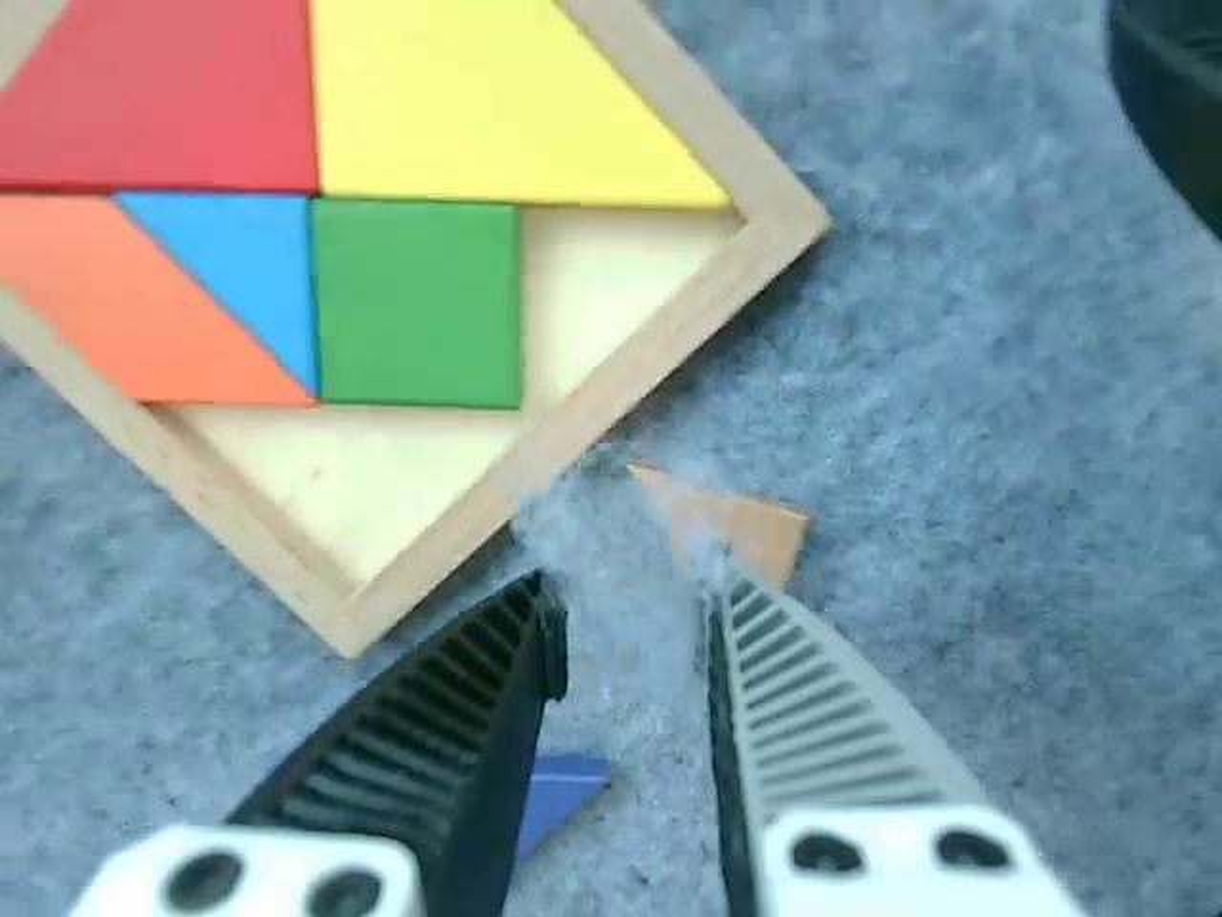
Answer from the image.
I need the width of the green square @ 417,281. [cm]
My estimate is 3.4 cm.
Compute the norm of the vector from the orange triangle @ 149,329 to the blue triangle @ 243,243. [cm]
roughly 2.3 cm
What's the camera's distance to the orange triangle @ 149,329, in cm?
15.0 cm from the camera.
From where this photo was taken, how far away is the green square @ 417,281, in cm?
Estimated at 14.6 cm.
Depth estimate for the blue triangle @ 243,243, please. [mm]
145 mm, roughly.
